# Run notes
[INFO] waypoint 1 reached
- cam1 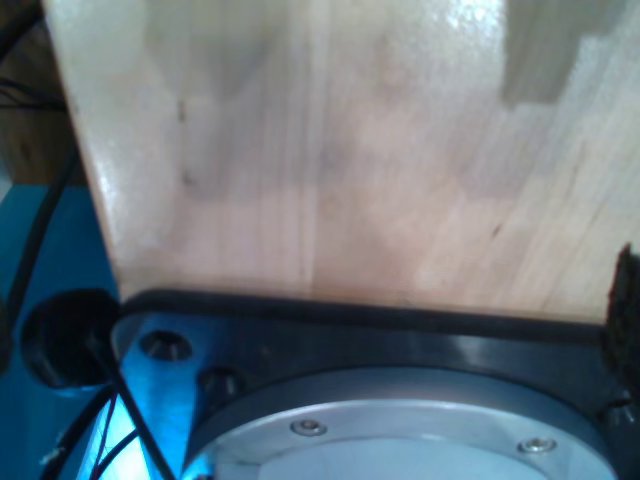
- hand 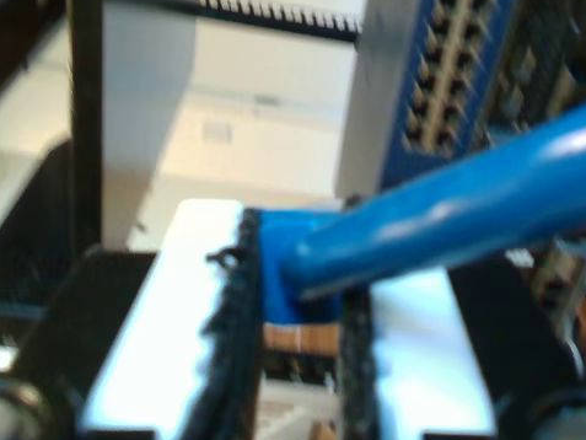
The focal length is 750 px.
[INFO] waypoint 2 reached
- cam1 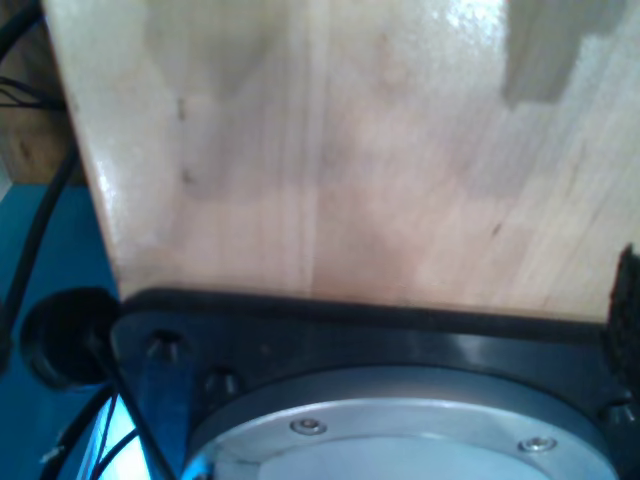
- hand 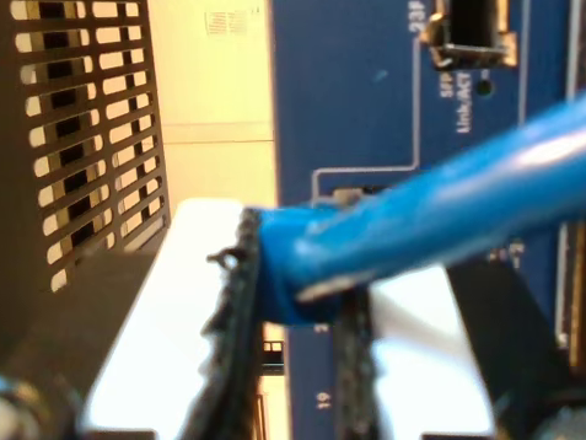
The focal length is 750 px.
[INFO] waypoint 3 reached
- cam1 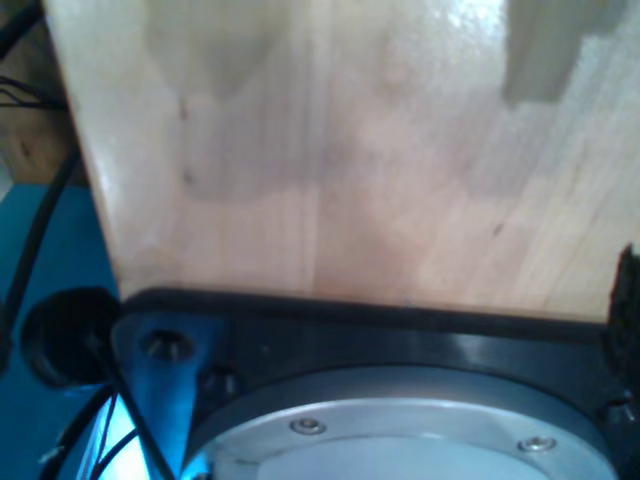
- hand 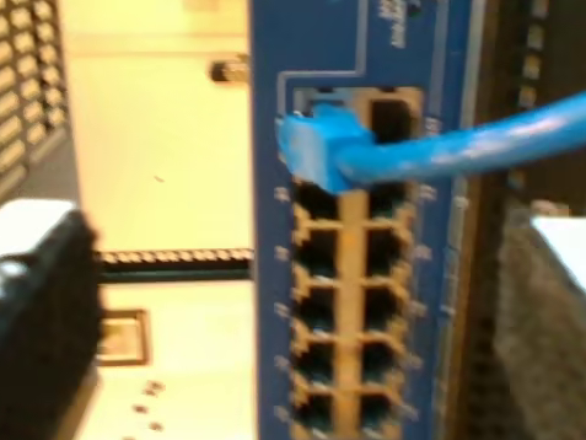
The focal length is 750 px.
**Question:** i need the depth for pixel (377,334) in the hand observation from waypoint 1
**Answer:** 77 millimeters

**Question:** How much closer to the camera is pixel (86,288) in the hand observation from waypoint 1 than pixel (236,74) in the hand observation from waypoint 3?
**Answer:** 2662 millimeters

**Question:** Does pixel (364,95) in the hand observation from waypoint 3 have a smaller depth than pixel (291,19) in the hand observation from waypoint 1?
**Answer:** yep

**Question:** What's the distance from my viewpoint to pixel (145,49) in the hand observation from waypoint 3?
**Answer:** 2715 millimeters

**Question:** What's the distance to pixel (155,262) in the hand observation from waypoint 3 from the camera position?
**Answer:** 873 millimeters

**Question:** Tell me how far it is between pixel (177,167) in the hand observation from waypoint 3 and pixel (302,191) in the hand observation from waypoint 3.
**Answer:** 2734 millimeters

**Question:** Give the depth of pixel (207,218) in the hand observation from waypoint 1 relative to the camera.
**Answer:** 102 millimeters

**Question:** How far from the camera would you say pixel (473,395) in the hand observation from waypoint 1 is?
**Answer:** 68 millimeters

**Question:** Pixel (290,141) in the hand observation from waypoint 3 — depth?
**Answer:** 149 millimeters

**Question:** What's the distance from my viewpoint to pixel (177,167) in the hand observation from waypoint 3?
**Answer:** 2854 millimeters

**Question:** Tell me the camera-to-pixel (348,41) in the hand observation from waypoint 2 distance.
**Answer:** 113 millimeters

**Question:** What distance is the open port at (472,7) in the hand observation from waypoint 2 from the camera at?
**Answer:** 109 millimeters

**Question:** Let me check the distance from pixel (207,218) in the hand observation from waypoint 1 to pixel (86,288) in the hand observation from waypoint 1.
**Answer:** 22 millimeters

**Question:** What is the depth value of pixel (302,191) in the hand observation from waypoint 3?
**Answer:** 162 millimeters

